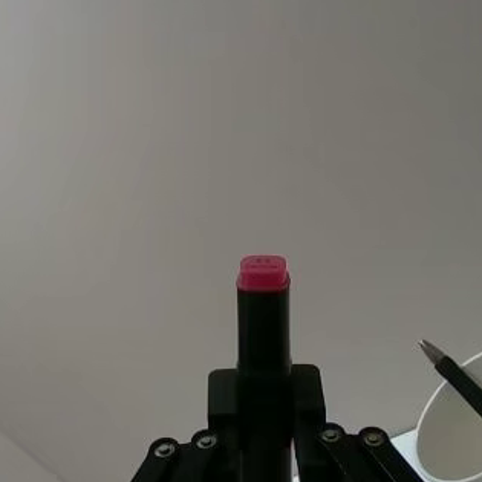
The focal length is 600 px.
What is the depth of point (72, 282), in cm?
62.8
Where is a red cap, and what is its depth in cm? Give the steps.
Pixel: (260, 273)
Endpoints: (239, 273), (286, 273)
Size in pixels = 286 - 239 = 47 px
Physical size ≈ 1.2 cm
Distance from the camera = focal length * physical size / size in pixels = 600 * 1.2 / 47 = 15.3 cm
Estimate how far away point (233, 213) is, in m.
0.513
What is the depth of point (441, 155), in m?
0.417
